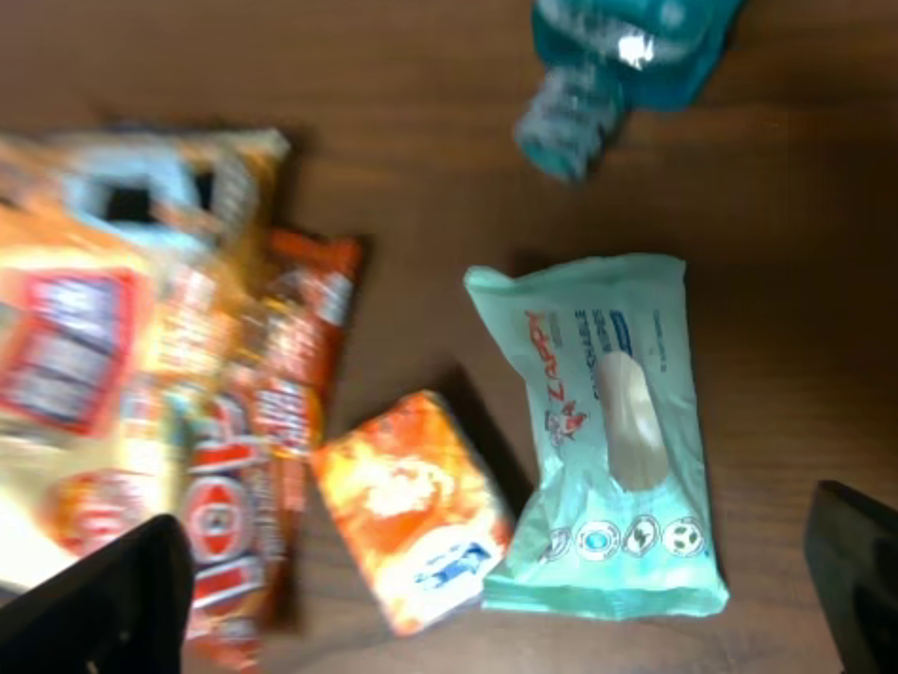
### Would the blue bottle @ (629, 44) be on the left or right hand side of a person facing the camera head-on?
left

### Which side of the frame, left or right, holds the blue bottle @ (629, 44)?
right

